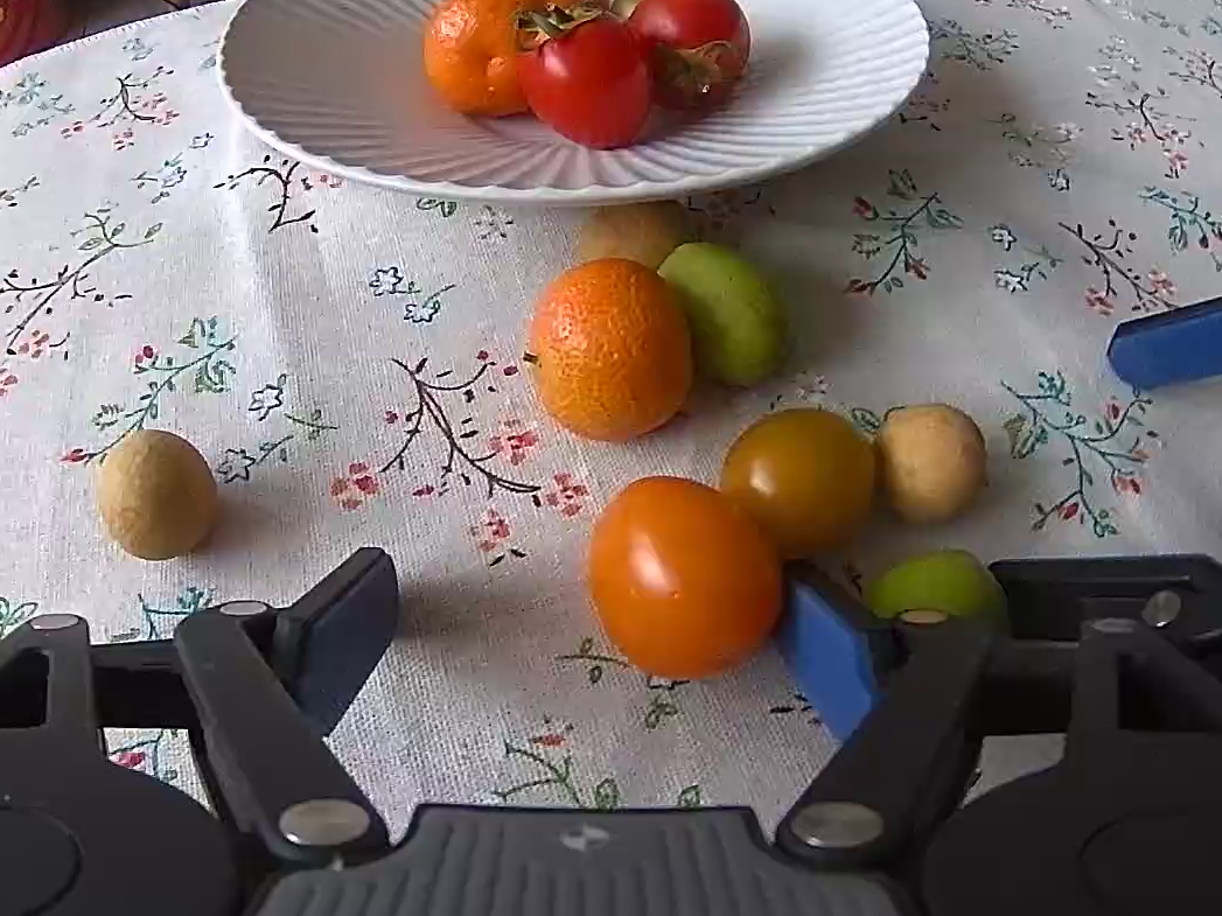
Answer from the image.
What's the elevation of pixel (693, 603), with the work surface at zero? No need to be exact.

2cm

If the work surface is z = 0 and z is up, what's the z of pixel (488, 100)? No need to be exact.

2cm

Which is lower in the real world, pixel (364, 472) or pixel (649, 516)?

pixel (364, 472)

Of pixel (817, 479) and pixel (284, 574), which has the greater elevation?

pixel (817, 479)

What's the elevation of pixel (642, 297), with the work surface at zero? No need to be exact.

3cm

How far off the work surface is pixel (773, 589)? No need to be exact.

2cm

